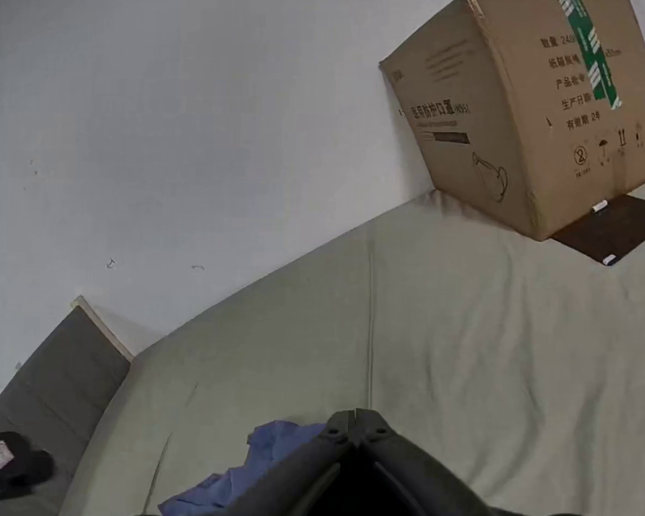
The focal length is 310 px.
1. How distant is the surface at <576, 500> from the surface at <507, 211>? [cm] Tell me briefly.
Measured in 3D, the distance from the surface at <507, 211> to the surface at <576, 500> is 60.5 centimetres.
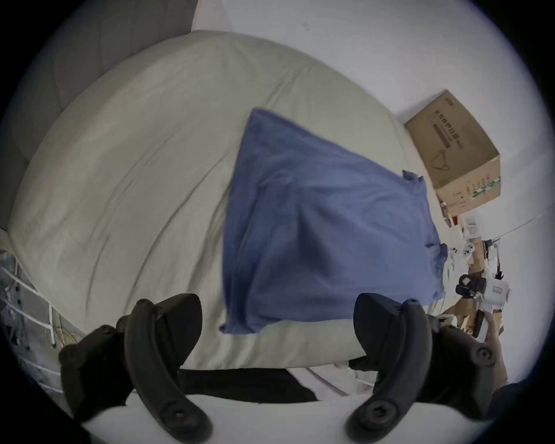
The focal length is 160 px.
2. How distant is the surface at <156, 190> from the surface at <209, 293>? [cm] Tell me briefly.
Measured in 3D, the distance from the surface at <209, 293> to the surface at <156, 190> is 12.5 centimetres.
